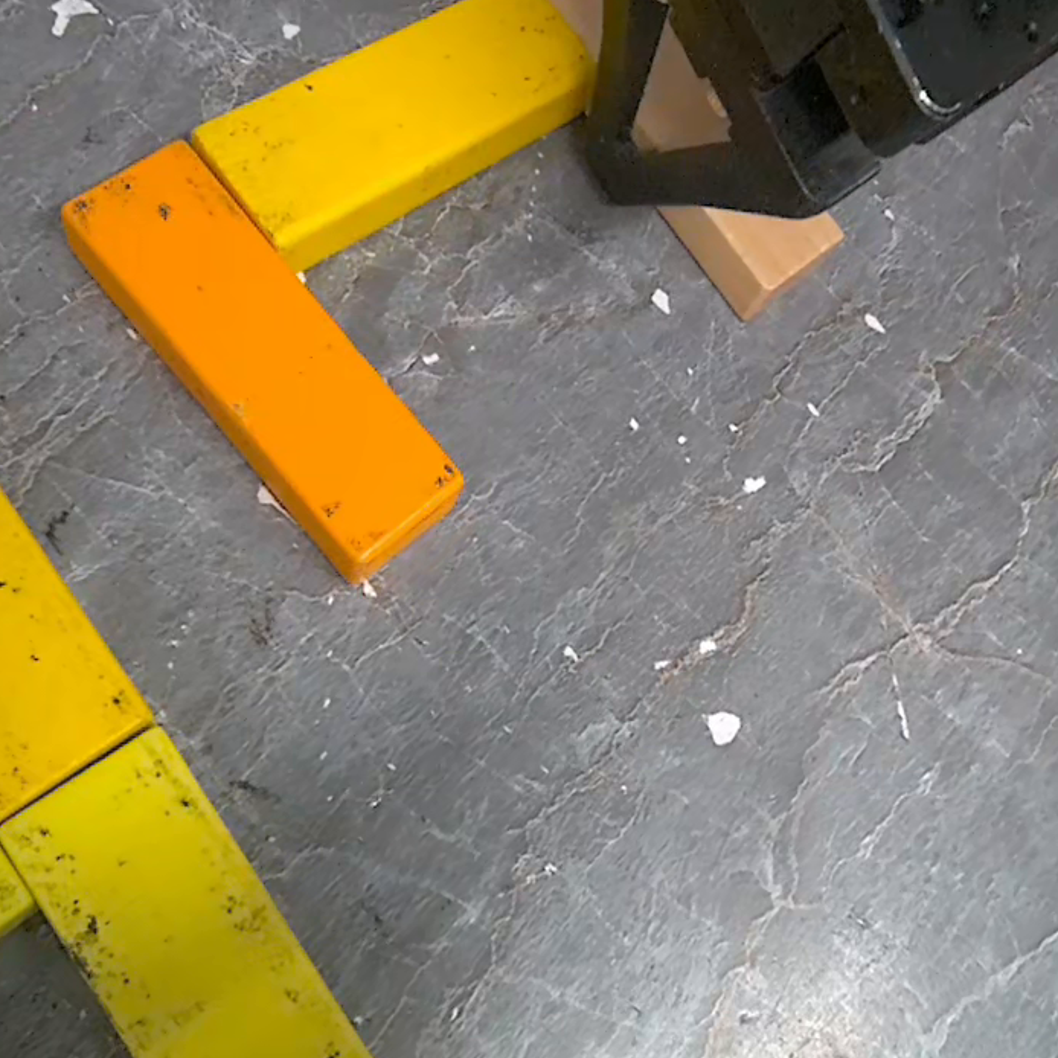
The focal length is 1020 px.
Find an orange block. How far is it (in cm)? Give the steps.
Pixel: (360, 473)
Edge pixels: (114, 177), (414, 539)
Size in the image = √((414 - 114)² + (539 - 177)²) = 470 px
True size ≈ 8.9 cm
Distance = focal length × true size / size in the image = 1020 × 8.9 / 470 = 19.3 cm
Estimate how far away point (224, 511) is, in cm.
20.3
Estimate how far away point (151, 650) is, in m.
0.19
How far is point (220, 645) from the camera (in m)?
0.20
